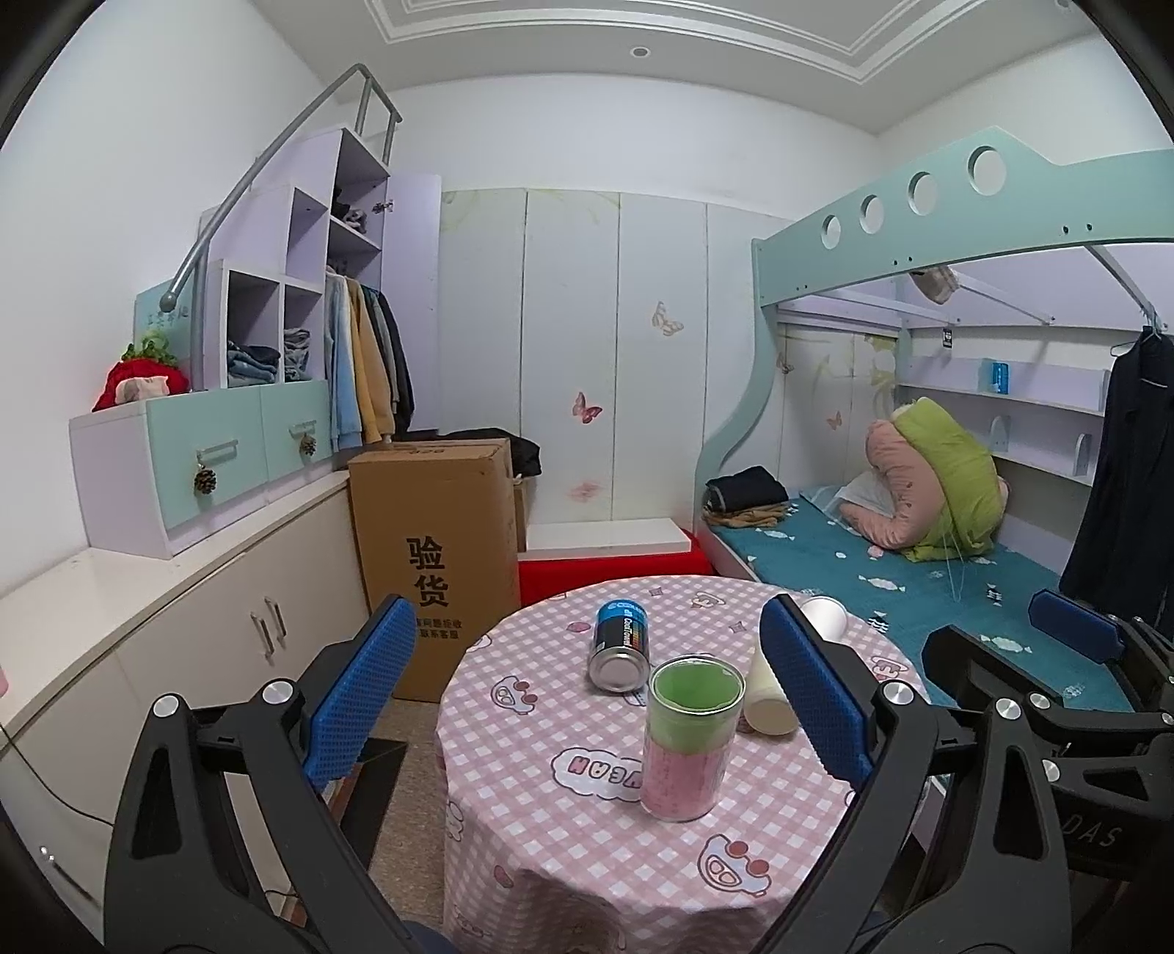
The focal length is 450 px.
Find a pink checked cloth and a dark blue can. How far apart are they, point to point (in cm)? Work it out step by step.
Pink checked cloth: pixel (587, 843), depth ≈ 26.1 cm
Dark blue can: pixel (622, 646), depth ≈ 44.2 cm
Gap across the image ≈ 11.1 cm
Depth gap = 44.2 - 26.1 = 18.1 cm
Total distance = √(gap across the image² + depth gap²) = √(11.1² + 18.1²) = 21.2 cm
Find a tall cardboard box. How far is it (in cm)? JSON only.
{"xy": [434, 557], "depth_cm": 120.8}
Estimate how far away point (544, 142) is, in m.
1.623
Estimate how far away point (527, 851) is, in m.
0.251
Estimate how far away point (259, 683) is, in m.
0.639
